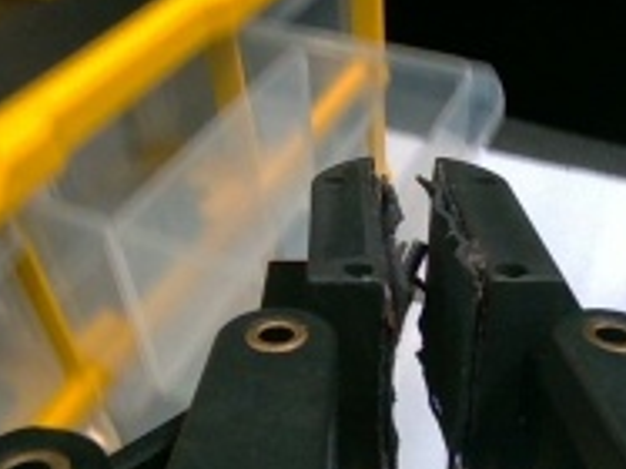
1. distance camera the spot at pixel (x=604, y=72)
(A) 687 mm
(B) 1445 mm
B
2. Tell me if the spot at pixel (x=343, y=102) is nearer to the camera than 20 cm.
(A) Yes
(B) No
B
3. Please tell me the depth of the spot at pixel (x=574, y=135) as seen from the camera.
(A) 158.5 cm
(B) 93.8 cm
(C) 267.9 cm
A
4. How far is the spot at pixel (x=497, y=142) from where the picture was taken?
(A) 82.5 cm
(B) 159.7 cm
B
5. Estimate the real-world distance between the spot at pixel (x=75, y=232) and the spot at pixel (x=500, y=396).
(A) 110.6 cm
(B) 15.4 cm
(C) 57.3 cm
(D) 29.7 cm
B
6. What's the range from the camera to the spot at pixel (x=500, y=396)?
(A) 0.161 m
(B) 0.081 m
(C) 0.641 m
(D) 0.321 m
B
